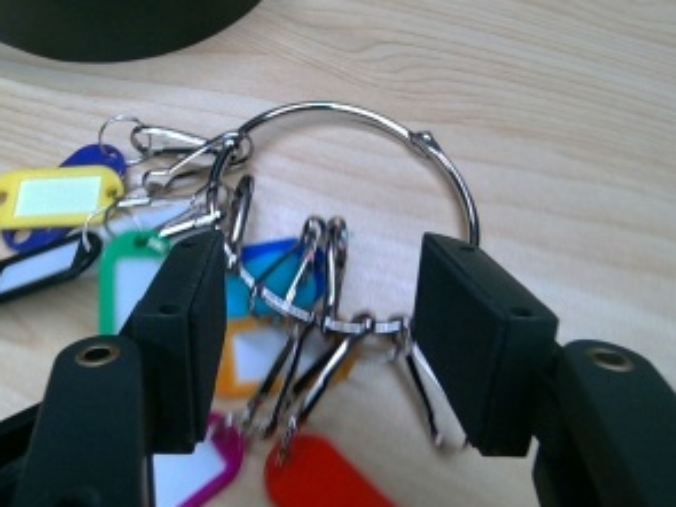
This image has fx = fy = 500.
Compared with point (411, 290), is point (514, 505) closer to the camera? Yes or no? yes
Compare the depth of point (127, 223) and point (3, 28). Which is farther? point (3, 28)
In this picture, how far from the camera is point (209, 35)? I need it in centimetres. 19.7 centimetres
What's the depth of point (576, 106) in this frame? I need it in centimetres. 20.0 centimetres
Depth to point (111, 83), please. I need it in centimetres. 18.3 centimetres
